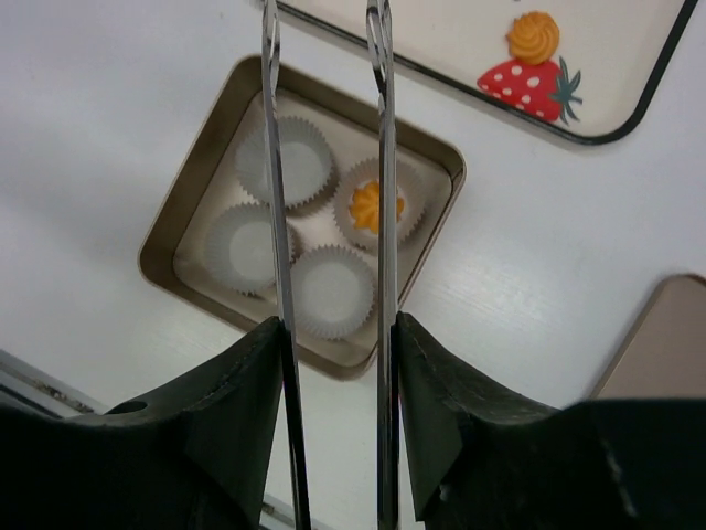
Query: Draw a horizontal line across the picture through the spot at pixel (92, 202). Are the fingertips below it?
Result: yes
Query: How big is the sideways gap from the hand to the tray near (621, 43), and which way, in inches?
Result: 8.7 right
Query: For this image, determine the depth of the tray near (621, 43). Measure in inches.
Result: 13.7
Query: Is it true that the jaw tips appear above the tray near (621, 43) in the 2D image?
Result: no
